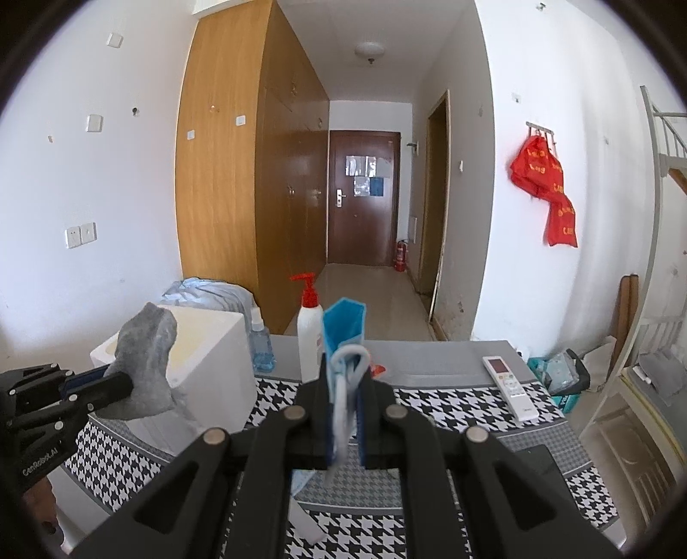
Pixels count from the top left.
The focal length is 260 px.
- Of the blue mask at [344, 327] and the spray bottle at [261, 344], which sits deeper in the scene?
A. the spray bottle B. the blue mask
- A. the spray bottle
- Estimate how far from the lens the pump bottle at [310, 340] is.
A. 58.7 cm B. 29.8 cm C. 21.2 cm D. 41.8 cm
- D. 41.8 cm
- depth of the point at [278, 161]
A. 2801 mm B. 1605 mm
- B. 1605 mm
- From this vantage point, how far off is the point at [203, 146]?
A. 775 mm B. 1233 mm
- B. 1233 mm
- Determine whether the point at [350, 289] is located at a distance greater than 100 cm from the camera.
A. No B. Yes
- B. Yes
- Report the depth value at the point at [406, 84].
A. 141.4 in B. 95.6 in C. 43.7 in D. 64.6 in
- B. 95.6 in
